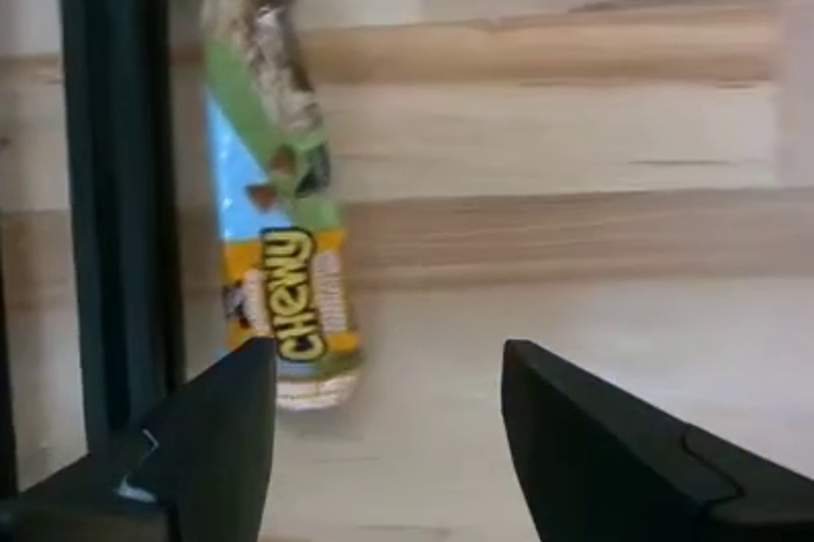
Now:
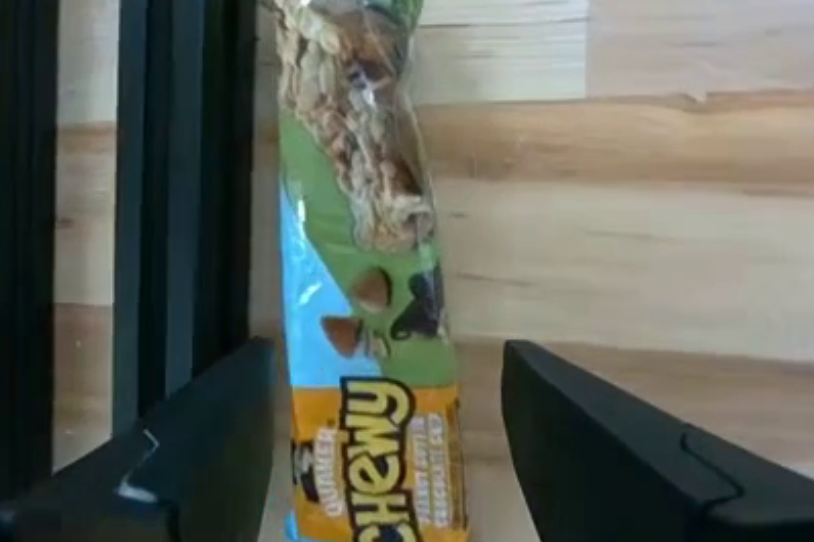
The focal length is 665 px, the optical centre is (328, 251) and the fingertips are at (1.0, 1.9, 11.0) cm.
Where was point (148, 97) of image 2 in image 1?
[88, 28]
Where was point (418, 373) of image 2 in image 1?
[317, 221]
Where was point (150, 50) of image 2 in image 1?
out of view
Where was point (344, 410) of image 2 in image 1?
[264, 254]
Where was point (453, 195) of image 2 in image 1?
[327, 96]
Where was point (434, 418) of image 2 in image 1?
[330, 253]
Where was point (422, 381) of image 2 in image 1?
[320, 226]
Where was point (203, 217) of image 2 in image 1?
[141, 122]
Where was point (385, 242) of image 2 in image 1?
[288, 127]
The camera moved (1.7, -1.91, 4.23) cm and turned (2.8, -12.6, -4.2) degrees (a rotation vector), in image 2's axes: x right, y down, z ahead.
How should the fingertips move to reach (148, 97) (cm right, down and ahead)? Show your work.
Match in image 1: (88, 28)
Lens distortion: small
Corrected for the turn = (88, 28) rotated by (-2.8, 12.6, 4.2) degrees = (260, 63)
Parallax in x = 260 - 148 = 112 px
Pixels from centre = 260 - 328 = -68 px
Depth = (focal length · move right - pixels from centre · move ahead) / parallax = (665 · 1.7 - (-68) · 4.23) / 112 = (1130.5 - (-287.64)) / 112 = 1418.14 / 112 = 12.7 cm
Right of the camera = (x - centre x) · depth / focal length = (148 - 328) · 12.7 / 665 = -3.4 cm
Down from the camera = (y - centre y) · depth / focal length = (97 - 251) · 12.7 / 665 = -2.9 cm
Offset = (right, down, depth) - fingertips = (-3.4, -2.9, 12.7) - (1.0, 1.9, 11.0) = (-4.4, -4.8, 1.7) cm
Between the fingers? no
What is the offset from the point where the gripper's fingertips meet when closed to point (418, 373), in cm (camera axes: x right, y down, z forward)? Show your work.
Match in image 1: (317, 221)
Lens distortion: small
Corrected for the turn = (317, 221) rotated by (-2.8, 12.6, 4.2) degrees = (466, 258)
Parallax in y = 258 - 373 = -115 px
Pixels from centre = 258 - 251 = 7 px
Depth = (focal length · move down - pixels from centre · move ahead) / parallax = (665 · (-1.91) - 7 · 4.23) / (-115) = (-1270.15 - 29.61) / (-115) = -1299.76 / (-115) = 11.3 cm
Right of the camera = (x - centre x) · depth / focal length = (418 - 328) · 11.3 / 665 = 1.5 cm
Down from the camera = (y - centre y) · depth / focal length = (373 - 251) · 11.3 / 665 = 2.1 cm
Offset = (right, down, depth) - fingertips = (1.5, 2.1, 11.3) - (1.0, 1.9, 11.0) = (0.5, 0.2, 0.3) cm
Between the fingers? yes
